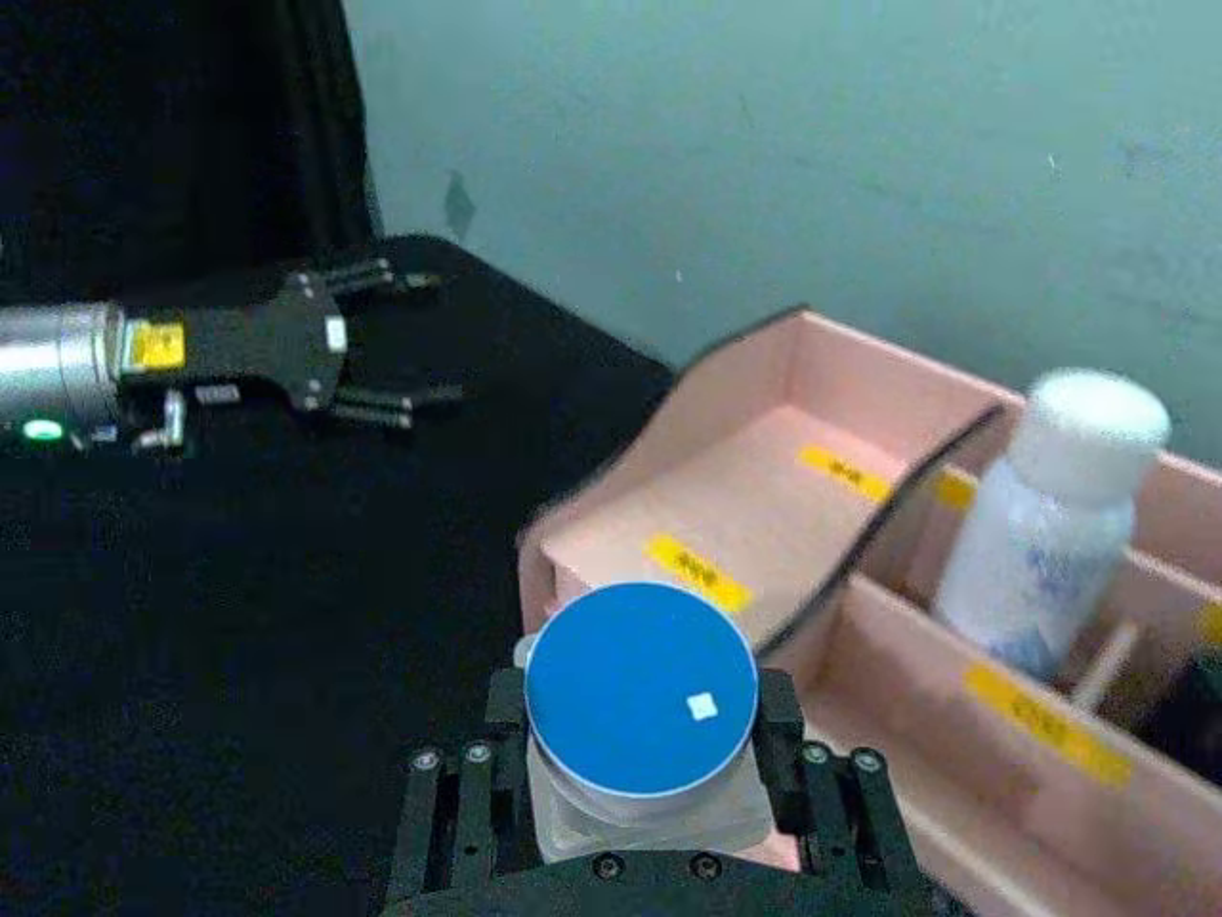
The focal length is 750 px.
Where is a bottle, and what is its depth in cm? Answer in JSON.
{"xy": [1045, 533], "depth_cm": 21.8}
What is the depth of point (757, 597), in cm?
29.5
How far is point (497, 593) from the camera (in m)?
0.410
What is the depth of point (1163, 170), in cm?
31.1
